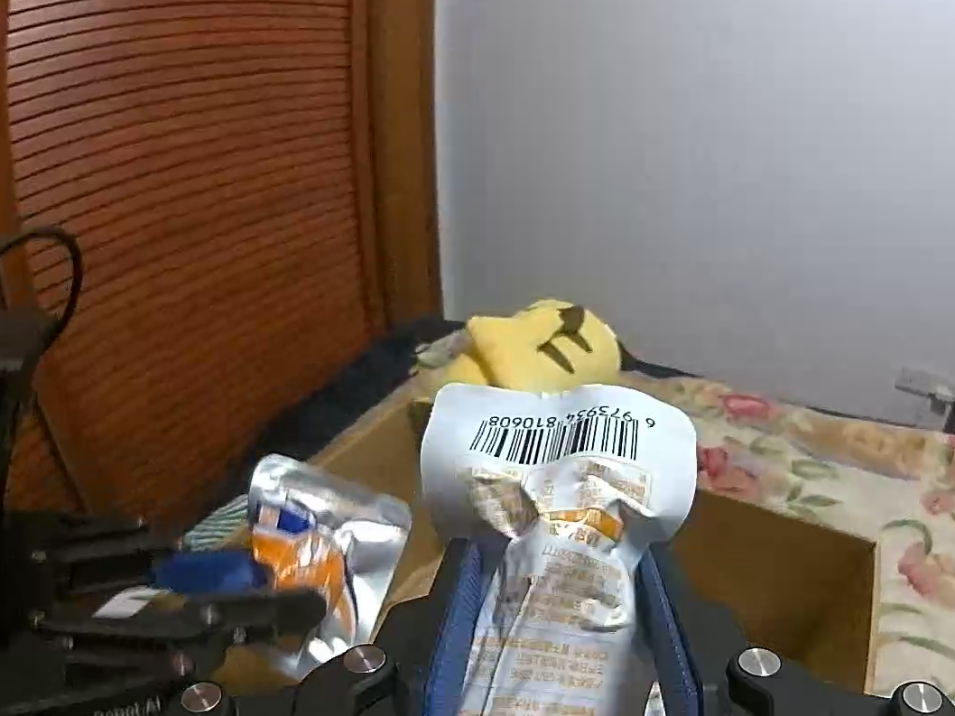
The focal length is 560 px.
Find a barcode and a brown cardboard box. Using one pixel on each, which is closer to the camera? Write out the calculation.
Barcode: pixel (600, 431), depth ≈ 13.0 cm
Brown cardboard box: pixel (796, 581), depth ≈ 29.2 cm
Comparison: 13.0 < 29.2
Answer: barcode
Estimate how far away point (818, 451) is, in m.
0.978
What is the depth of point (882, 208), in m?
1.445
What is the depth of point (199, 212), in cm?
67.7
